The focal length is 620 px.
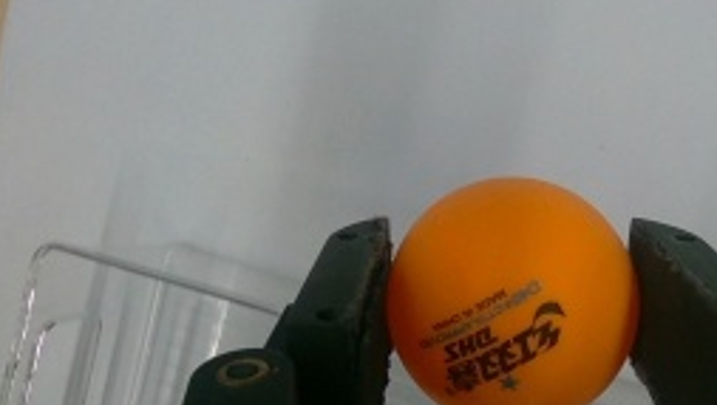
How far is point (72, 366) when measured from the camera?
0.36m

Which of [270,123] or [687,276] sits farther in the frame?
[270,123]

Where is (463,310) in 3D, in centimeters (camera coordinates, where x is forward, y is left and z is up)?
(7.3, -1.3, -1.3)

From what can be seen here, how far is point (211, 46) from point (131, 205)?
94mm

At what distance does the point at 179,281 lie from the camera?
13.03 inches

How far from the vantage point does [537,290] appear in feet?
0.23

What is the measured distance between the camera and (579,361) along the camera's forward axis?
0.07 metres

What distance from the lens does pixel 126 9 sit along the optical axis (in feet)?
1.15

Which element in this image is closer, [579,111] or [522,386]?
[522,386]

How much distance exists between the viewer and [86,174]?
1.177ft

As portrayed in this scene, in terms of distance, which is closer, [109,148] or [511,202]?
[511,202]

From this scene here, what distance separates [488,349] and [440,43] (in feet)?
0.77

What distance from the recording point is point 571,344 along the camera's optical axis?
2.78 inches

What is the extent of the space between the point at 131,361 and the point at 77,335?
0.04 metres

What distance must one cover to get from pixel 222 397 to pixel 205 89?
0.934 feet

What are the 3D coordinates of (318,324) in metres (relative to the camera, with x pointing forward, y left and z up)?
(0.071, 0.004, -0.014)

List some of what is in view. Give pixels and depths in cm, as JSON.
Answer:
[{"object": "ball", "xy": [511, 304], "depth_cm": 7.1}]

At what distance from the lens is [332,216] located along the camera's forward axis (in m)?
0.30
